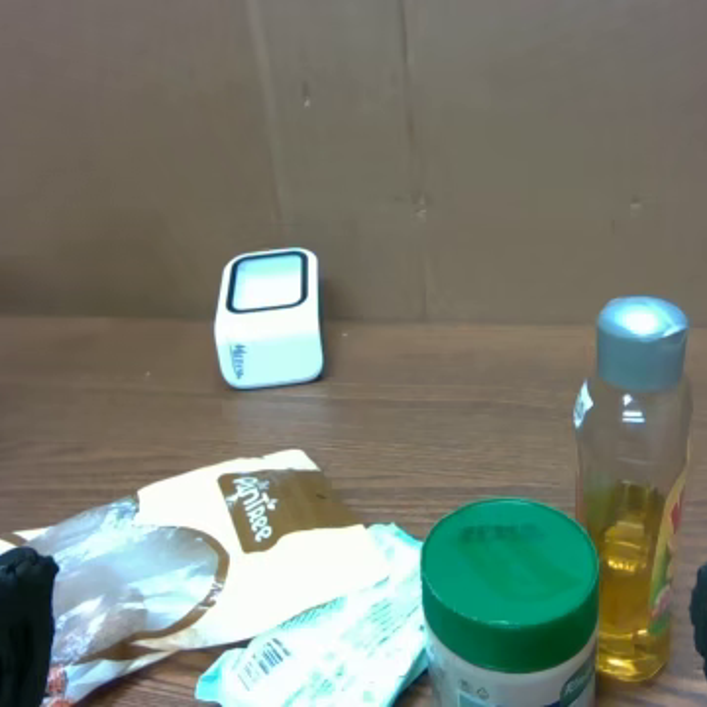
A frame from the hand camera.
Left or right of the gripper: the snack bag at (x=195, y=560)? My answer: left.
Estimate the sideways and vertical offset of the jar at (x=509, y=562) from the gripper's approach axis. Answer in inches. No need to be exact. The in-plane displacement from the gripper axis to the jar at (x=509, y=562) amounts to 2 inches to the right and 4 inches down.
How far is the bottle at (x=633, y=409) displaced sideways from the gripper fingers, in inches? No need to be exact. Best guess: 3 inches to the right.
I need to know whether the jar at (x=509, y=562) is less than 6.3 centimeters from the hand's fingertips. no
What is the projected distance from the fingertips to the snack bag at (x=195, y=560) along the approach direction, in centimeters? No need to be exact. Roughly 18 centimeters.
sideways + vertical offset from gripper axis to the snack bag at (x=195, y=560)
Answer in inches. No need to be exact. Move the gripper 4 inches to the left and 6 inches down.
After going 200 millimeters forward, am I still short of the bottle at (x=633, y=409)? no
